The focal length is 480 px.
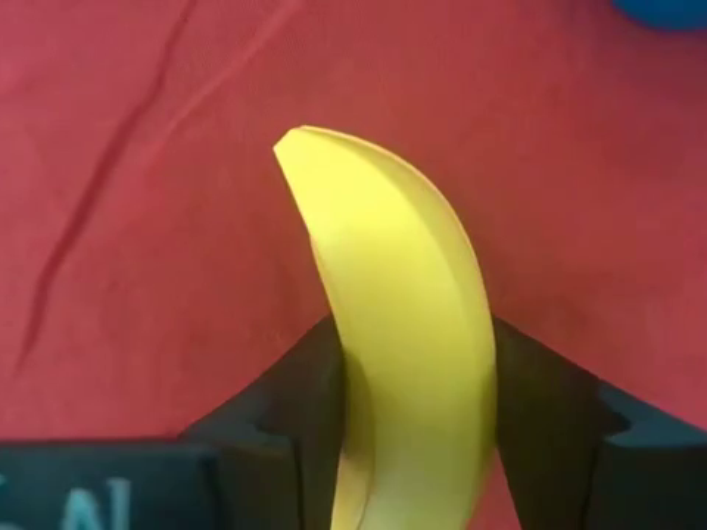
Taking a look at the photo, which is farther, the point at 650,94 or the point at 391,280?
the point at 650,94

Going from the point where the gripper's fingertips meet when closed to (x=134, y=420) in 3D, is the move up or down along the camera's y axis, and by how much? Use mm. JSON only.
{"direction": "down", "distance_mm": 18}

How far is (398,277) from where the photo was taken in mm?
85

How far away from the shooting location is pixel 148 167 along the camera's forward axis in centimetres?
10.9

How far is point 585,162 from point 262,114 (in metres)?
0.076

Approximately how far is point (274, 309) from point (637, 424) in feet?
0.252

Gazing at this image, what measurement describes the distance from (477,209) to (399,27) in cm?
4.5

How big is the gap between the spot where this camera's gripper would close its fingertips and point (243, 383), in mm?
43

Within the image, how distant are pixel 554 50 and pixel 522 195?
3.4 cm

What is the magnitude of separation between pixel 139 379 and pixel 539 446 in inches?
3.49

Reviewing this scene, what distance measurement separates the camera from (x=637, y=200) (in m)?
0.110

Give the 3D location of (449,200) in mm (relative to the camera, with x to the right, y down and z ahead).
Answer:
(23, -15, 110)

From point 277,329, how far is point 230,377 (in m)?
0.016

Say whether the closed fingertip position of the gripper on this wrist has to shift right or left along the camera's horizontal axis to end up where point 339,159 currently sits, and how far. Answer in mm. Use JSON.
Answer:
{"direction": "left", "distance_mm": 18}

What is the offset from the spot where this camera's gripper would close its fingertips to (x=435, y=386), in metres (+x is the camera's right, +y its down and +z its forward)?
(-0.001, 0.004, -0.024)

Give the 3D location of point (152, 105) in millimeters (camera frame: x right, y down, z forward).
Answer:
(-45, -36, 108)

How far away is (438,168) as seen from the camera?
0.358 ft

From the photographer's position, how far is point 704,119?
109 mm

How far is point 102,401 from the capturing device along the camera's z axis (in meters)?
0.113

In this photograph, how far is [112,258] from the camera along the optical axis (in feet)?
0.363

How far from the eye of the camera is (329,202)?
0.293ft

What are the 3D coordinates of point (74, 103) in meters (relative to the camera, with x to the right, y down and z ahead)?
(-0.062, -0.036, 0.108)

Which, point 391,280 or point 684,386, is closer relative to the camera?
point 391,280

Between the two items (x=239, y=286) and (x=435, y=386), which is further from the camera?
(x=239, y=286)

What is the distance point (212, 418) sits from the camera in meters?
0.063
